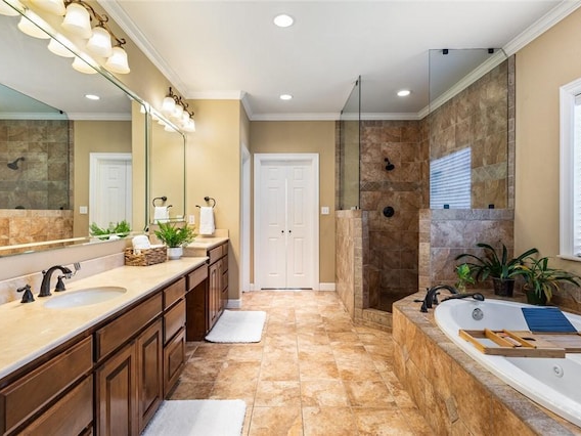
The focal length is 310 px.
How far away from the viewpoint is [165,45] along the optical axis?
104 inches

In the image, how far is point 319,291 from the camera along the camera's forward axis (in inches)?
183

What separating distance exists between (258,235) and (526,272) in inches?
128

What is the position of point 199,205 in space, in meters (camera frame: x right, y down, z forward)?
(-1.10, -0.16, 3.71)

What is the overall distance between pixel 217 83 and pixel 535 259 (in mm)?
3452

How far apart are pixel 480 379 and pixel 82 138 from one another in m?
2.37

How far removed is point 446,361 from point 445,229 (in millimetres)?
1491

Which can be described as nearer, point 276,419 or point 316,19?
point 276,419

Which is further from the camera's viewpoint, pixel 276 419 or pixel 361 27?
pixel 361 27

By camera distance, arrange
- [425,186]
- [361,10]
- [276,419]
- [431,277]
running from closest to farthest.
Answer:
[276,419]
[361,10]
[431,277]
[425,186]

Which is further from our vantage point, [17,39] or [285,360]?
[285,360]

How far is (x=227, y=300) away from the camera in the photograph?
384cm

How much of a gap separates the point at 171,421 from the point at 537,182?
3.05 metres

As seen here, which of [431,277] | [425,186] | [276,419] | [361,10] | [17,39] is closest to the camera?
[17,39]

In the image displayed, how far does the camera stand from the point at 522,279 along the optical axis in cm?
262

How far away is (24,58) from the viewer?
1439 millimetres

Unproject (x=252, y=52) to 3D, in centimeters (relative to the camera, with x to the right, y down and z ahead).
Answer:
(-35, -150, 280)

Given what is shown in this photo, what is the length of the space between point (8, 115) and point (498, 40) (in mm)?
3447

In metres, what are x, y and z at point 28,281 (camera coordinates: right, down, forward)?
(-1.25, 0.30, 1.44)

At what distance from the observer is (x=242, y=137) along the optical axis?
396cm

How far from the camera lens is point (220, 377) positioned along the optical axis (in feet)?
7.41

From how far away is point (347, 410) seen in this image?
6.19ft

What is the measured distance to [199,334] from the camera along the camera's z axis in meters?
2.87
